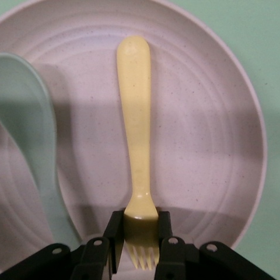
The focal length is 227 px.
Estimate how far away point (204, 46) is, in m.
0.146
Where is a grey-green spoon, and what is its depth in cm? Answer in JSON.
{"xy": [23, 135], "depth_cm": 14.6}
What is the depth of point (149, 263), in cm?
15.3
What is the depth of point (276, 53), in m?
0.153
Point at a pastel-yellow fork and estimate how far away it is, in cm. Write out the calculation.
Location: (135, 135)
Edges: (132, 35), (143, 269)
Size in the image = sqrt((143 - 132)**2 + (269 - 35)**2) = 234 px
Physical size ~ 15.2 cm
Depth = focal length * physical size / size in the image = 227 * 15.2 / 234 = 14.7 cm
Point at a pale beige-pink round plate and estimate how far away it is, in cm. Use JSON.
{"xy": [213, 116], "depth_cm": 15.6}
